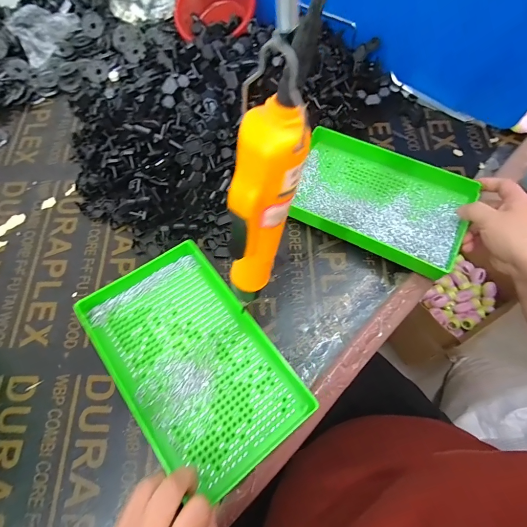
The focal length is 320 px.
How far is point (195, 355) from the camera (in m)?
0.34
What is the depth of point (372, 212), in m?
0.44
